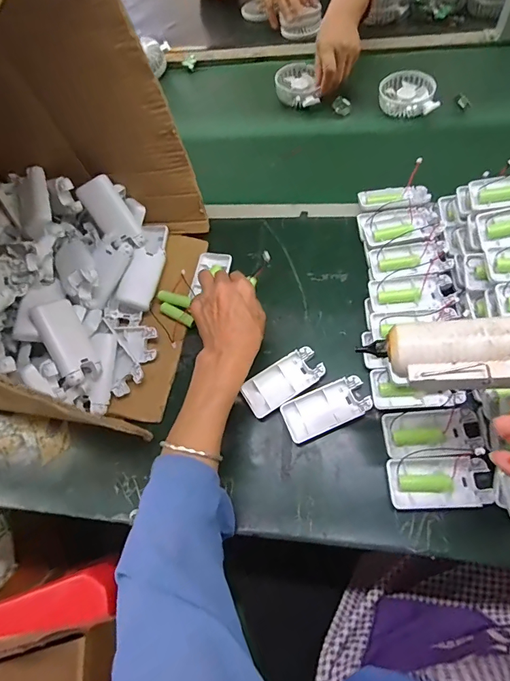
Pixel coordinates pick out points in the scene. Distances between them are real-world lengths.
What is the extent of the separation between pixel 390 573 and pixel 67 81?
2.350 feet

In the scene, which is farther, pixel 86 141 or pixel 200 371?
pixel 86 141

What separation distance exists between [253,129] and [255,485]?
1.947 ft

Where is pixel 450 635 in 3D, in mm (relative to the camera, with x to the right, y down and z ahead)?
(231, 346, 466)

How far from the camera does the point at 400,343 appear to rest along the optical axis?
267mm

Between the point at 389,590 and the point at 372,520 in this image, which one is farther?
the point at 389,590

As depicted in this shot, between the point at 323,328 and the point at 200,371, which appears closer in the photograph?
the point at 200,371

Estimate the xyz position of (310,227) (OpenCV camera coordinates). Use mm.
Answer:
(81, -163, 547)

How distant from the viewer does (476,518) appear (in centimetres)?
36.5

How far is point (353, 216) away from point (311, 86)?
319 mm

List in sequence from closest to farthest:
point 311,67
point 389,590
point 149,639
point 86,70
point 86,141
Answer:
point 149,639, point 86,70, point 86,141, point 389,590, point 311,67

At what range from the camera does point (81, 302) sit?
0.465 metres

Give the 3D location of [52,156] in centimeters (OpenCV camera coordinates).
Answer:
(-25.0, -22.8, 47.9)

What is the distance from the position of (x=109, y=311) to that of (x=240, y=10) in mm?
815

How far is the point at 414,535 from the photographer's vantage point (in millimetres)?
374

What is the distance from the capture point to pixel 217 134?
69.3 centimetres

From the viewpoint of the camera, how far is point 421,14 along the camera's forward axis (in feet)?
2.400

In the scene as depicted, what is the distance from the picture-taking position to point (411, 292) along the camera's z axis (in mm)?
447

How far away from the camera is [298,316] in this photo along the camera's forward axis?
1.618 ft

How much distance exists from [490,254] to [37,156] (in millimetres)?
541

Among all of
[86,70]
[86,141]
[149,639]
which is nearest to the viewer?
[149,639]

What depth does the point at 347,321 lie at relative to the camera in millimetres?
475

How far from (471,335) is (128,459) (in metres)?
0.378
